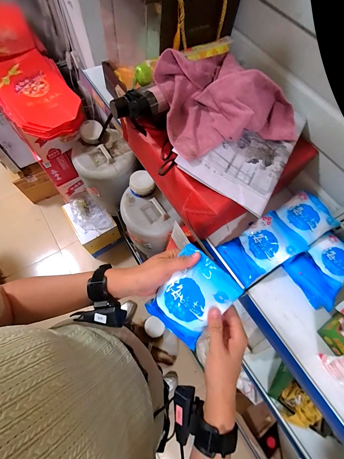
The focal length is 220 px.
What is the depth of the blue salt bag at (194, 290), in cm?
35.7
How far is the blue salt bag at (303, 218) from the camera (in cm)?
52.7
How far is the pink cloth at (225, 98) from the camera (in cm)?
45.1
